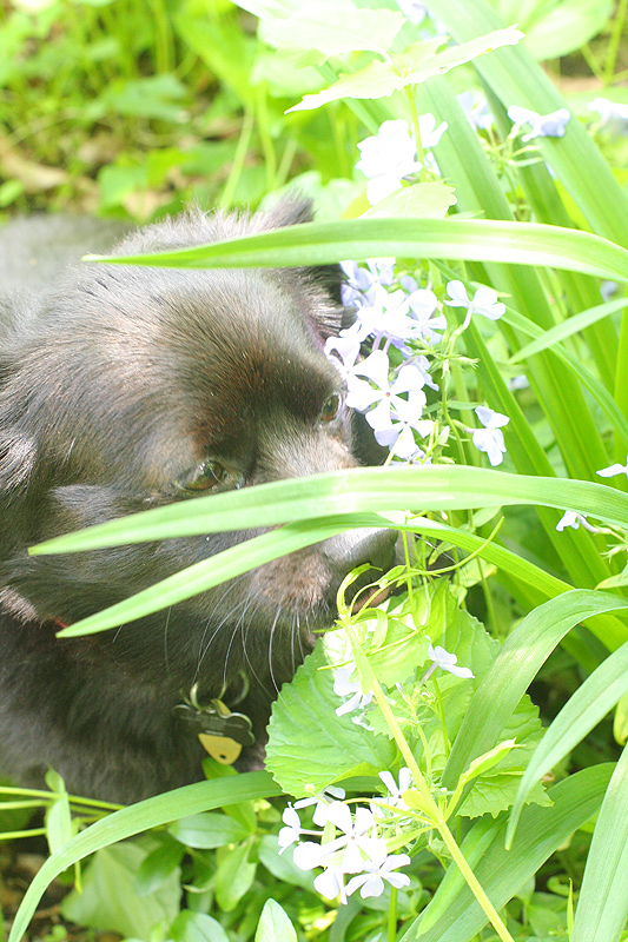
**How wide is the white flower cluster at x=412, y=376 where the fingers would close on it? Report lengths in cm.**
The white flower cluster at x=412, y=376: about 5.8 cm.

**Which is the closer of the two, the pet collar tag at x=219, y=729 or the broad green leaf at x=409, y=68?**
It's the broad green leaf.

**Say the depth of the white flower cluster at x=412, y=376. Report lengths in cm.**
About 42.0 cm from the camera.

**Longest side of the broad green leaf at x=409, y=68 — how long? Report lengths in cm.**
Roughly 8.0 cm at its longest.

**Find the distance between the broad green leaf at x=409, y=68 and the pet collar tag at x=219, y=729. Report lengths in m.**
Straight line: 0.270 m.

